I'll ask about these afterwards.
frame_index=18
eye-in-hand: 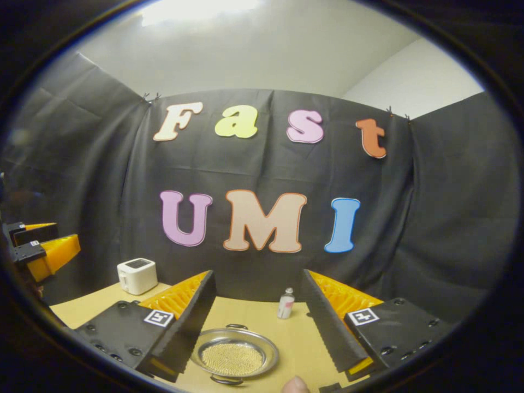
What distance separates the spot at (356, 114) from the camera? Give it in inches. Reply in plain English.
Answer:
It's about 35.3 inches away.
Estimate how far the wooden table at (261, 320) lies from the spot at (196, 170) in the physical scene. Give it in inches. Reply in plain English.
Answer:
It comes to 33.9 inches.
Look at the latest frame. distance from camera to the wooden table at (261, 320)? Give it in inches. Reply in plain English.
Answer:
Roughly 23.0 inches from the viewpoint.
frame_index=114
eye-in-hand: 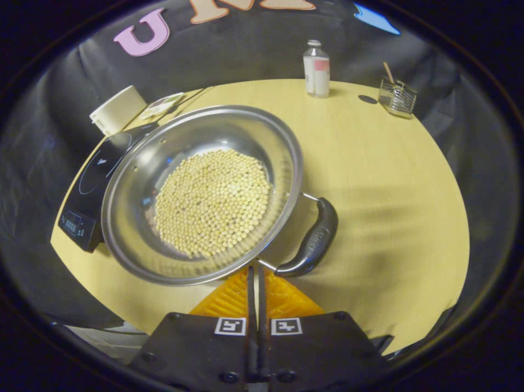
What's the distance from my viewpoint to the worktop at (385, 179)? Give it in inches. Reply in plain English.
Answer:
Close to 8.6 inches.
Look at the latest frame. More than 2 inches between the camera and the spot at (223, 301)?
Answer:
Yes
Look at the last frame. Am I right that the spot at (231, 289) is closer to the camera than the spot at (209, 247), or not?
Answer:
Yes
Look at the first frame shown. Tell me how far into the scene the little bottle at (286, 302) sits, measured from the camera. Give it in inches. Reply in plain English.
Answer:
Maybe 23.5 inches.
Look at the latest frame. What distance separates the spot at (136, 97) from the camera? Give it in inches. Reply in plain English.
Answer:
The camera is 18.2 inches from the spot at (136, 97).
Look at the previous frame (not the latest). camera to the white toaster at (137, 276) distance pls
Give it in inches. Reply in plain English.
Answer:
21.7 inches.
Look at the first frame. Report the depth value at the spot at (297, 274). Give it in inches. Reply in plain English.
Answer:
I'd estimate 30.4 inches.
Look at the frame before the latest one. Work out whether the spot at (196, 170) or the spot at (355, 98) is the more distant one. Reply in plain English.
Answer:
the spot at (355, 98)
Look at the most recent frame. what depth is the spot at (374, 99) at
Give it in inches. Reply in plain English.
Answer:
13.8 inches, roughly.
